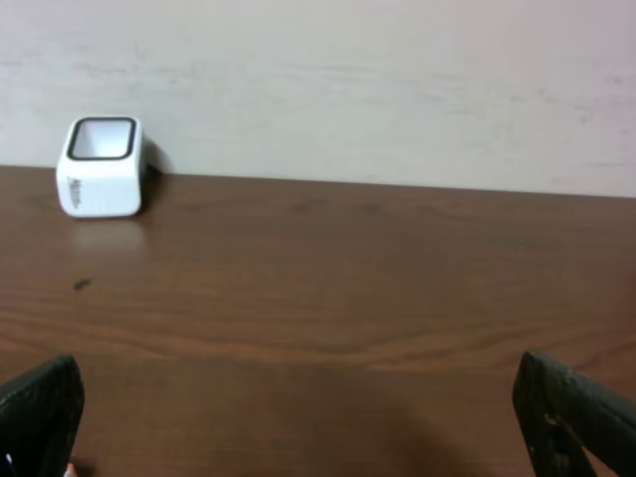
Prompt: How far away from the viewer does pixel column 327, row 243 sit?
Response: Its depth is about 46.8 centimetres.

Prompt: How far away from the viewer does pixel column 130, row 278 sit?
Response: Its depth is about 38.8 centimetres.

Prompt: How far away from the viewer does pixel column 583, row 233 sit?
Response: Its depth is about 53.2 centimetres.

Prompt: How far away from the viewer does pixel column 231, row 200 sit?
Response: Its depth is about 53.8 centimetres.

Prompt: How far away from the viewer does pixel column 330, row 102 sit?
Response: Its depth is about 54.3 centimetres.

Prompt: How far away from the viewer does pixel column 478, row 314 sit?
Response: Its depth is about 38.8 centimetres.

